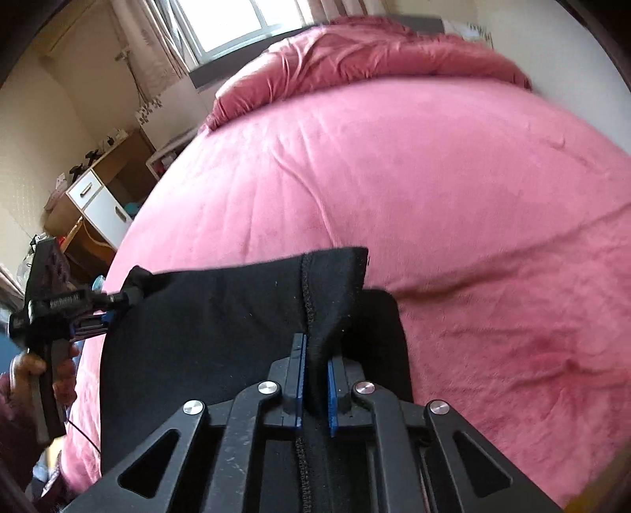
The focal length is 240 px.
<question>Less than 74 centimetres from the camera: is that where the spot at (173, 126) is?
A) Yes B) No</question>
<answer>B</answer>
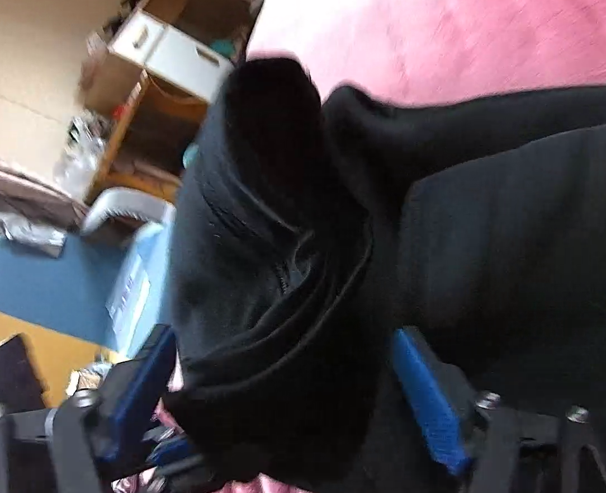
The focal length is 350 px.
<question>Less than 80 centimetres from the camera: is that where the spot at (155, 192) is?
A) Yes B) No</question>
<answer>B</answer>
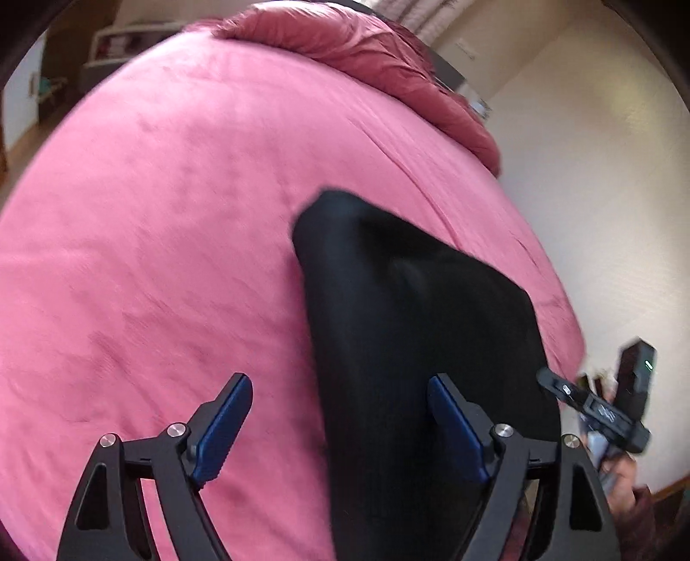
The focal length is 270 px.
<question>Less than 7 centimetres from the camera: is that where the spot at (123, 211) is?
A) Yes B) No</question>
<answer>B</answer>
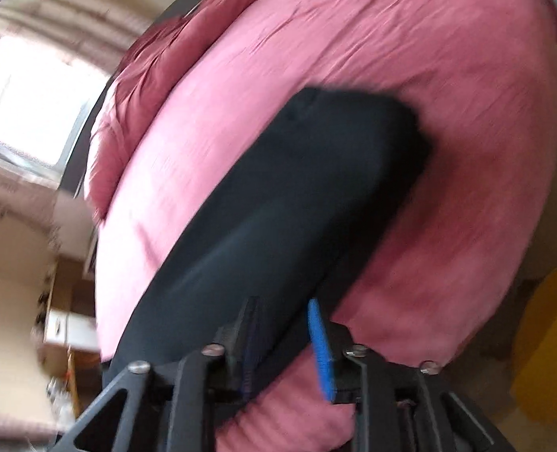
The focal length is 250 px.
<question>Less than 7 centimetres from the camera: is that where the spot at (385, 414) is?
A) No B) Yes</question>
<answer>B</answer>
